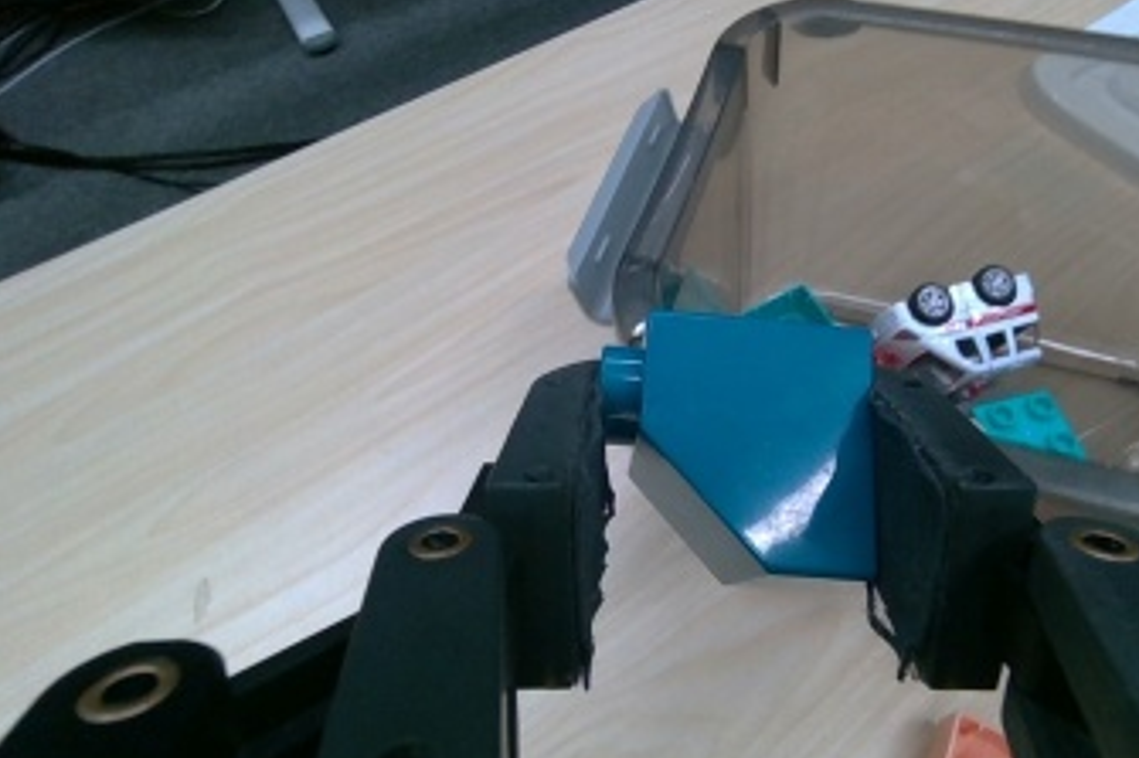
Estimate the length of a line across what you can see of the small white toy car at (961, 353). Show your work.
Actual size ~ 4.4 cm
Edge pixels: (943, 286), (973, 394)
Apparent size = sqrt((973 - 943)**2 + (394 - 286)**2) = 112 px
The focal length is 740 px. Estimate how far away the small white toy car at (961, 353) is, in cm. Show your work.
Distance = focal length * actual size / apparent size = 740 * 4.4 / 112 = 29.1 cm
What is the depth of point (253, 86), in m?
1.453
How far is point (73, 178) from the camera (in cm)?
132.5
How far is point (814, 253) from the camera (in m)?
0.328
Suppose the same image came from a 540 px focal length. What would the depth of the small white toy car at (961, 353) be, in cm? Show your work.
Distance = focal length * actual size / apparent size = 540 * 4.4 / 112 = 21.2 cm
